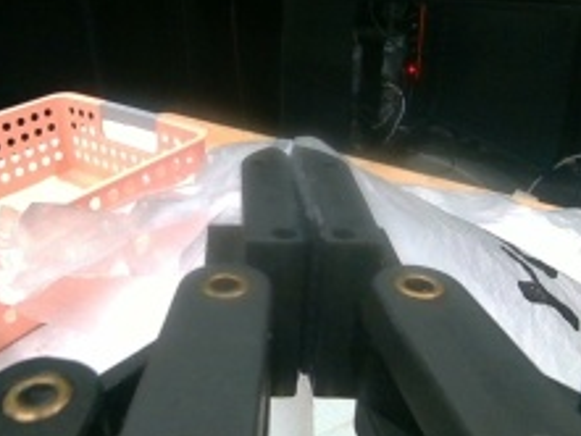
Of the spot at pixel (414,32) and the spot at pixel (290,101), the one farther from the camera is the spot at pixel (414,32).
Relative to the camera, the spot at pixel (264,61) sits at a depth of 1.6 meters.
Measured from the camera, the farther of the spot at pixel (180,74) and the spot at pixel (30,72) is the spot at pixel (180,74).
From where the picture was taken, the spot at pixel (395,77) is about 2.1 meters away.
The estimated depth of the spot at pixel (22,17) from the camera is 1.3 meters.
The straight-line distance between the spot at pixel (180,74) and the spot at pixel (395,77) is 0.9 meters.
